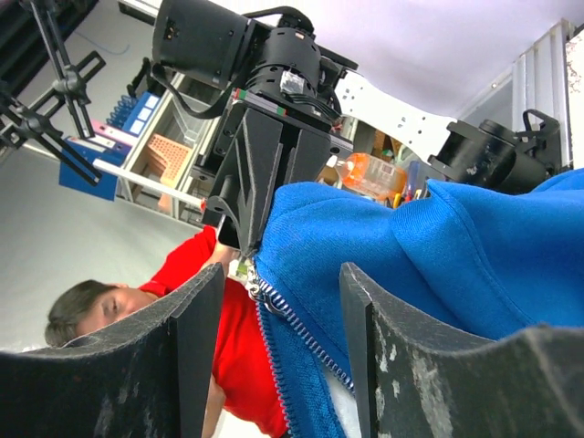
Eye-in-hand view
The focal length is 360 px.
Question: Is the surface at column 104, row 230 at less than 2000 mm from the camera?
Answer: no

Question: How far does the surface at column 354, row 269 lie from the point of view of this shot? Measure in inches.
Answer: 5.1 in

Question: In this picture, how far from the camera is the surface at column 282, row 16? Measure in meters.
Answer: 0.305 m

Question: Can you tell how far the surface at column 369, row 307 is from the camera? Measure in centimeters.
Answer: 9.2 cm

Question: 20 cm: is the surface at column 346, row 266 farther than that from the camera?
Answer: no

